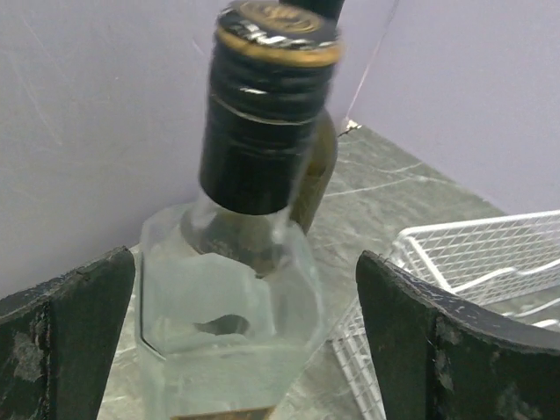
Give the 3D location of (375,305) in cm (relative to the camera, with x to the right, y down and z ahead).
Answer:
(3.1, 3.1, 12.5)

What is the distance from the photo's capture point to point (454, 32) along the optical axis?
1.708ft

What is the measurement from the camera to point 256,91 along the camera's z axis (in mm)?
82

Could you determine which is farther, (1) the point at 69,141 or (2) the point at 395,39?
(2) the point at 395,39

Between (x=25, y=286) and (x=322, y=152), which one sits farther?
(x=25, y=286)

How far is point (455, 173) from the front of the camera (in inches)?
23.07

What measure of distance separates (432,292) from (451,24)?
533mm

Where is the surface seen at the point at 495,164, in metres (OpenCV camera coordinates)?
(0.303, -0.064, 0.548)

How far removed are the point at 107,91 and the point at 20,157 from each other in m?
0.076

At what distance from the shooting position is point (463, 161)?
573 mm

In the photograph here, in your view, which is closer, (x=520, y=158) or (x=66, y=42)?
(x=66, y=42)

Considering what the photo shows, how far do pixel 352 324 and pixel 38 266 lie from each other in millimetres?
274

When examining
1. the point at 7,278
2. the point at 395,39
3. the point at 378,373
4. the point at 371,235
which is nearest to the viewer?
the point at 378,373

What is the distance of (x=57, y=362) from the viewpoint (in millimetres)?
89

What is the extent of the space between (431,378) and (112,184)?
0.313 m

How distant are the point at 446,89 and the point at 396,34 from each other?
0.111m

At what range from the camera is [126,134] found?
0.312 m

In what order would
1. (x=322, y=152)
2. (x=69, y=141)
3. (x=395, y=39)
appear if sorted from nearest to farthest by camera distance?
(x=322, y=152) < (x=69, y=141) < (x=395, y=39)

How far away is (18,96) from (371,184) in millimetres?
420

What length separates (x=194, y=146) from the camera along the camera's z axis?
390mm

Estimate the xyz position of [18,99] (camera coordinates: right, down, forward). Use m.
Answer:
(-0.164, -0.069, 0.228)

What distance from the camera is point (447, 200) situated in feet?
1.791

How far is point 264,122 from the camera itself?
87 millimetres
